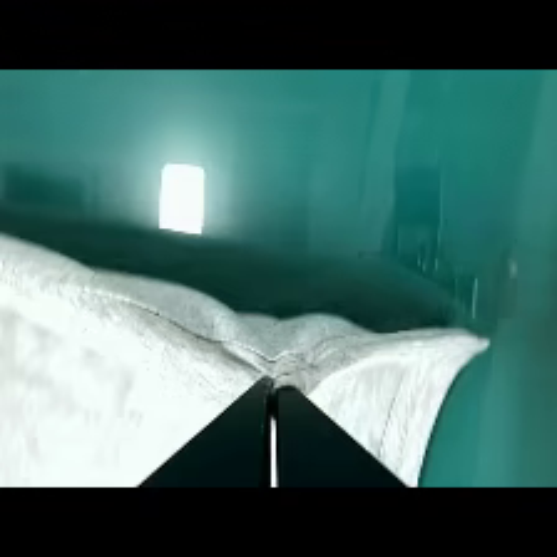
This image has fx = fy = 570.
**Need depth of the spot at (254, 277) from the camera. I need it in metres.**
0.321 meters.

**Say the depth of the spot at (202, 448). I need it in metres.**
0.119 meters.

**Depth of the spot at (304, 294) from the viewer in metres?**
0.318 meters.

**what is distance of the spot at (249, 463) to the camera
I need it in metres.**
0.119 meters.

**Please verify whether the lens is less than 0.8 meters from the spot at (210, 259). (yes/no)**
Yes.

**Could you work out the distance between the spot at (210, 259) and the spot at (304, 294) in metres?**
0.057 meters.

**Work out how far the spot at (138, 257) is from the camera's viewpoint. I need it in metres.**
0.332 meters.

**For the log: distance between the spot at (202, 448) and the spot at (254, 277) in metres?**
0.209 meters.

